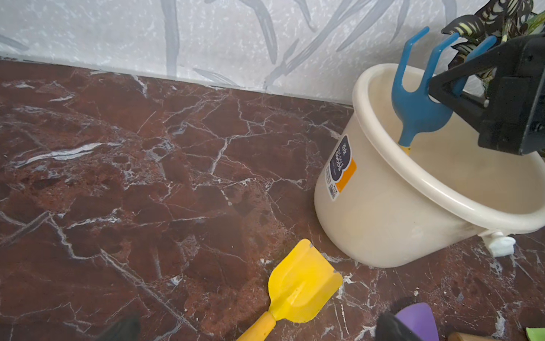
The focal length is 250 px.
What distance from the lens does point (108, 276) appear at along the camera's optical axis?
254 mm

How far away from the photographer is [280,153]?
1.467 ft

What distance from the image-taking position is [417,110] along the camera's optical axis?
0.952 feet

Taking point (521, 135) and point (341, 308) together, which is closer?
point (521, 135)

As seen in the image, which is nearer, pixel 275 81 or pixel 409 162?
pixel 409 162

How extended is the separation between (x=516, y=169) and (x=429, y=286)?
0.604 ft

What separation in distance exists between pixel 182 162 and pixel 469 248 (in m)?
0.499

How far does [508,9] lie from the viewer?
14.13 inches

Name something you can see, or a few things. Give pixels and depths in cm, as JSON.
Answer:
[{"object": "cream plastic bucket", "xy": [402, 216], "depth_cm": 25.4}]

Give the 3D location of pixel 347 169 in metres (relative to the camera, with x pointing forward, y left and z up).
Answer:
(0.289, -0.083, 0.001)

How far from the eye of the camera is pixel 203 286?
27.9 centimetres

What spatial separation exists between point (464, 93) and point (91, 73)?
534 millimetres

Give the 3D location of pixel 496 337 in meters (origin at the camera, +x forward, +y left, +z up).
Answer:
(0.358, -0.311, -0.220)

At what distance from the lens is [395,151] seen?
0.719 feet

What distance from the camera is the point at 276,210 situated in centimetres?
37.3

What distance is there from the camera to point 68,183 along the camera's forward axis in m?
0.301

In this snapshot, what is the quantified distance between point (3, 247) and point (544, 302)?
757 mm
